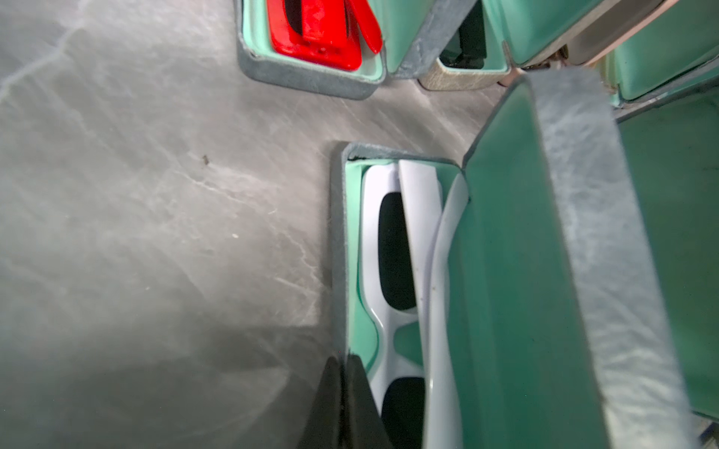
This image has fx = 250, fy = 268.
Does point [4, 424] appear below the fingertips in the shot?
yes
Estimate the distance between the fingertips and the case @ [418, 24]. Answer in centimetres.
about 12.1 centimeters
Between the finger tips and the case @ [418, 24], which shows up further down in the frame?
the finger tips
